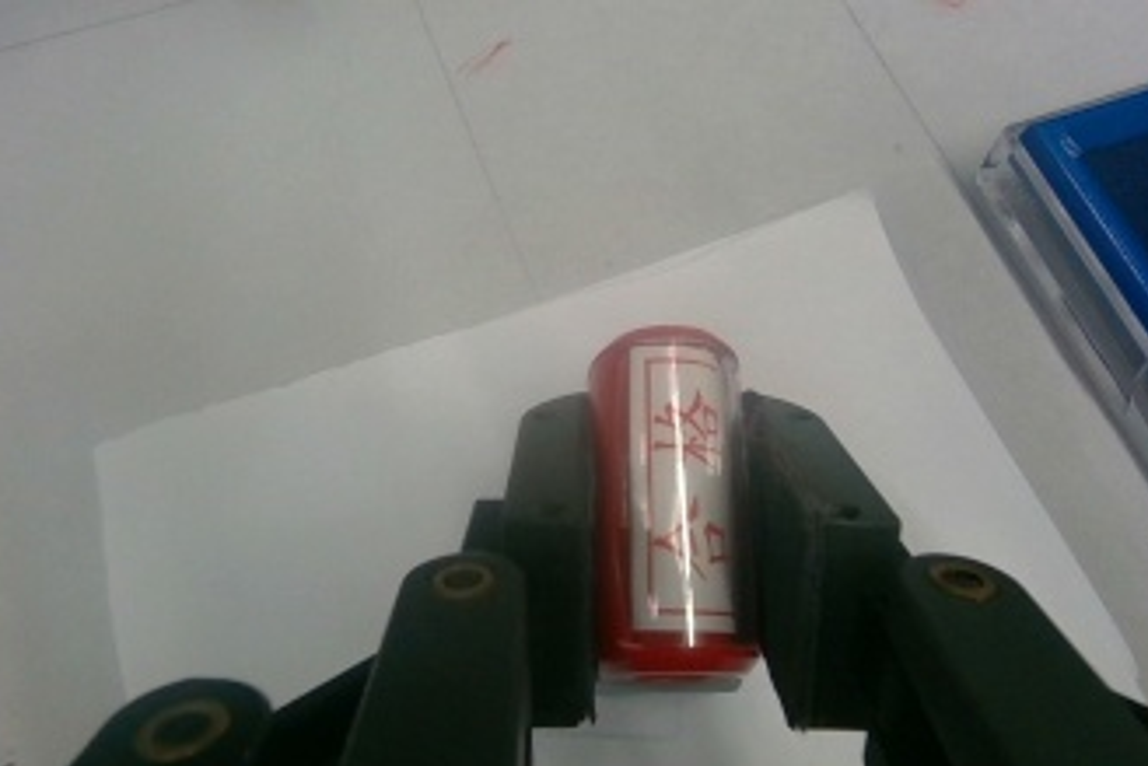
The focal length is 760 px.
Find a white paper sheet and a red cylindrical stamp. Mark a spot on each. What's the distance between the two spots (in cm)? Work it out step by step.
White paper sheet: at (281, 498), depth ≈ 13.3 cm
Red cylindrical stamp: at (663, 376), depth ≈ 9.6 cm
Gap across the image ≈ 6.7 cm
Depth gap = 13.3 - 9.6 = 3.7 cm
Distance = √(gap across the image² + depth gap²) = √(6.7² + 3.7²) = 7.7 cm
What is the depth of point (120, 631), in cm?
12.6
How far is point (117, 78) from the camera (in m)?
0.164
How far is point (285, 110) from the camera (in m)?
0.162
